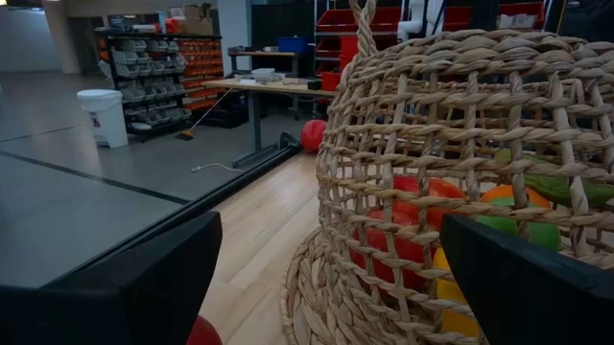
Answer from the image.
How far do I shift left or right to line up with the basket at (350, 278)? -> Right 0.9in.
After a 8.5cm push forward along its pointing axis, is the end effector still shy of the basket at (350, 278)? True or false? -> True.
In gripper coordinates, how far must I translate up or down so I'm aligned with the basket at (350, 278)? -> Down 4.4in.
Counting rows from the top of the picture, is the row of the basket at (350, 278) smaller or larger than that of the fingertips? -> Larger.
